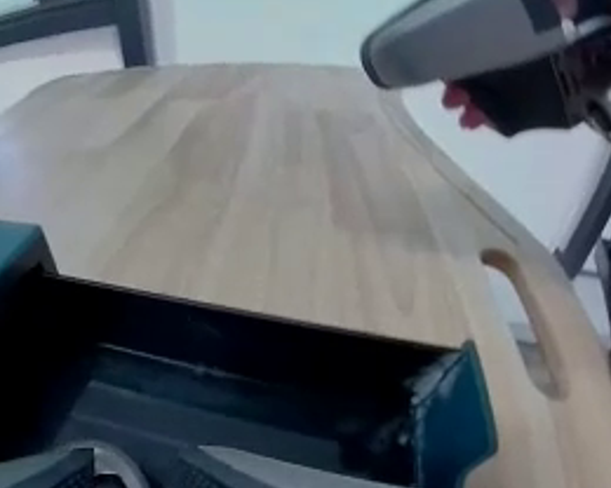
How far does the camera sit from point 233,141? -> It's 38.2 centimeters away.
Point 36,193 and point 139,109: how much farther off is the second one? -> Point 139,109 sits 21.2 centimeters further back.
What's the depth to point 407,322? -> The camera is 20.6 centimeters from point 407,322.
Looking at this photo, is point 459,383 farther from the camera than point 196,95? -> No
